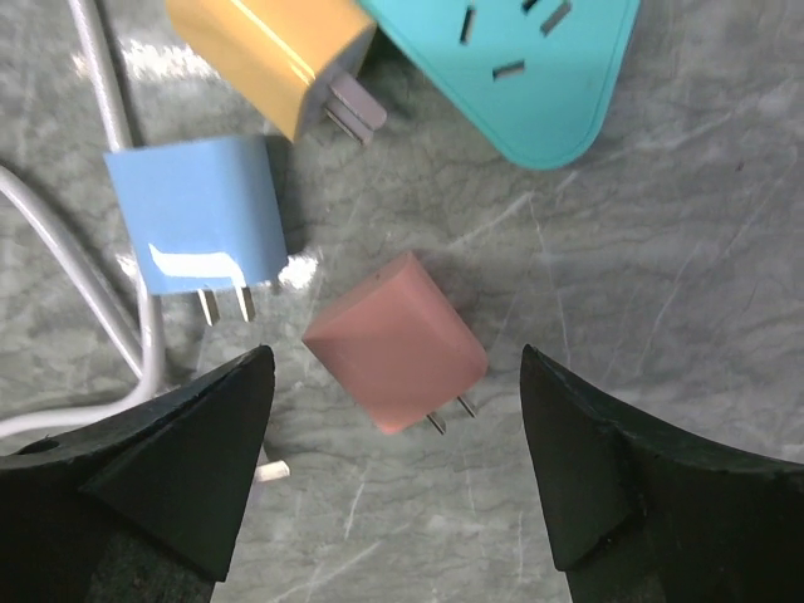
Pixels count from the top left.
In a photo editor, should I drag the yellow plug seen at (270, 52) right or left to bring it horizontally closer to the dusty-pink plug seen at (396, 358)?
right

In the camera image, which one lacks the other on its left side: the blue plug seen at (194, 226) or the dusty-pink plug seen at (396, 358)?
the blue plug

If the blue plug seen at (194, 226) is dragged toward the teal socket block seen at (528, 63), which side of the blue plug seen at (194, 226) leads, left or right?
right

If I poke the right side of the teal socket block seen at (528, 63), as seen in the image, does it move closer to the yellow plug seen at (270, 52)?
yes

